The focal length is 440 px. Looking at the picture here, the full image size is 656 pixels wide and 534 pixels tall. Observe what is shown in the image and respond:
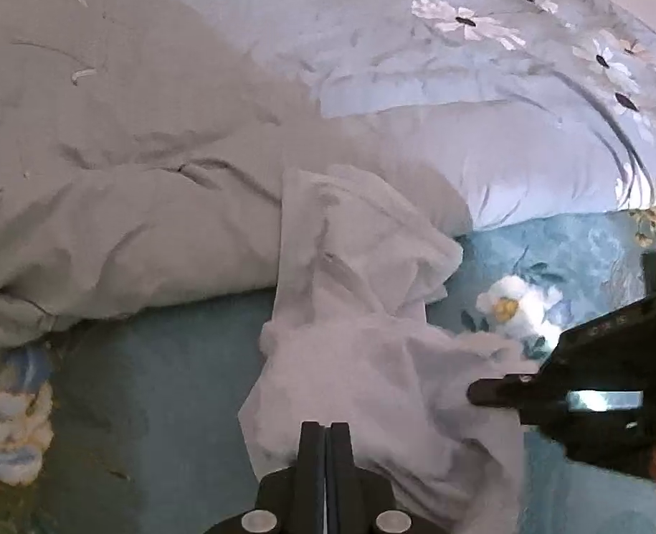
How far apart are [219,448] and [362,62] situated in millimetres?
529

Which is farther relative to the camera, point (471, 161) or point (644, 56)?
point (644, 56)

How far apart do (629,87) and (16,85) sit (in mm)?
949

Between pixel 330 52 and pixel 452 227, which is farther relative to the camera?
pixel 330 52

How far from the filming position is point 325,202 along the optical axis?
373mm

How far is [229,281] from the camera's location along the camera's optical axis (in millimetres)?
348

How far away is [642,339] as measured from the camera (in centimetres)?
15.5

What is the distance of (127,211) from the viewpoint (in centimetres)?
33.6

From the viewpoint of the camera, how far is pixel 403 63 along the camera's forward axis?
0.578 meters

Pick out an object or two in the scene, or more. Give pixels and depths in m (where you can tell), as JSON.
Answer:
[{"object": "bulky grey-blue daisy duvet", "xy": [94, 135], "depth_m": 0.445}, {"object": "teal floral bed sheet", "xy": [166, 400], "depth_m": 0.319}, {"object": "pale grey garment", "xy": [368, 357]}]

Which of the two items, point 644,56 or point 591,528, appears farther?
point 644,56

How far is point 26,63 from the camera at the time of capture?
46.8 cm

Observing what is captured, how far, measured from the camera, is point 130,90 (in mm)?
520

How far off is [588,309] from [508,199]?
0.135 metres

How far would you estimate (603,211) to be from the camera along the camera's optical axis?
0.438m

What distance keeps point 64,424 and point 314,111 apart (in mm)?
417

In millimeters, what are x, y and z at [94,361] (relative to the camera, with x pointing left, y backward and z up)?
(200, -334, -78)

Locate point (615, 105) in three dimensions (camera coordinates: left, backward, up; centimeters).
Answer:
(-42.2, -51.6, 24.4)
